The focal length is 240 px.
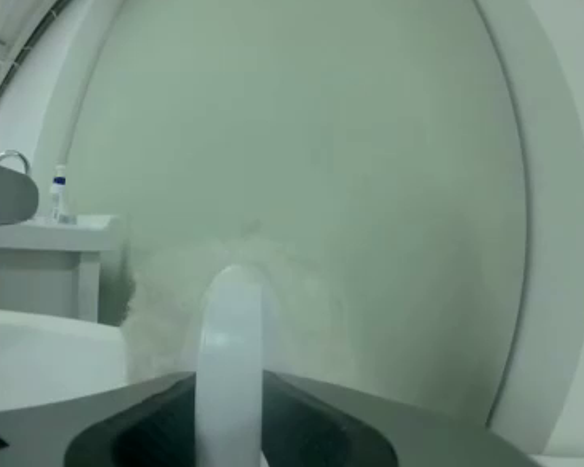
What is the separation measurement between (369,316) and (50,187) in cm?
129.4

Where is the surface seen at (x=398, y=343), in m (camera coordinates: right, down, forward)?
(0.200, 0.197, 0.416)

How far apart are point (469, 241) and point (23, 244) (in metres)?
0.771

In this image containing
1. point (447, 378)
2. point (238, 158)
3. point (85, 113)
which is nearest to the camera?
point (447, 378)

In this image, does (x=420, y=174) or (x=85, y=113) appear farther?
(x=85, y=113)

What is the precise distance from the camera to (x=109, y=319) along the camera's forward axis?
58.9 cm

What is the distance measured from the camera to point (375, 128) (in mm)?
482

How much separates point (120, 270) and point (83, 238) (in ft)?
0.958

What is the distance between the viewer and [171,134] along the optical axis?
2.024 ft

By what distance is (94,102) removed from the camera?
2.585 feet

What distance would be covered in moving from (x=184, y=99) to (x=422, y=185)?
25.93 inches

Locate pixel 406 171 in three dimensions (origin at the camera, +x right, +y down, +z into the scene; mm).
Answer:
(221, -119, 457)

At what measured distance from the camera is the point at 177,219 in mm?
567

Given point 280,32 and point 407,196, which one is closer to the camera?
point 407,196

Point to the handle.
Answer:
[232, 367]

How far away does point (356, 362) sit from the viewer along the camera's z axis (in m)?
0.427

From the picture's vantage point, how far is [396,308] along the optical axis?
0.427 meters

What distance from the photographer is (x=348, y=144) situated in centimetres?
49.1
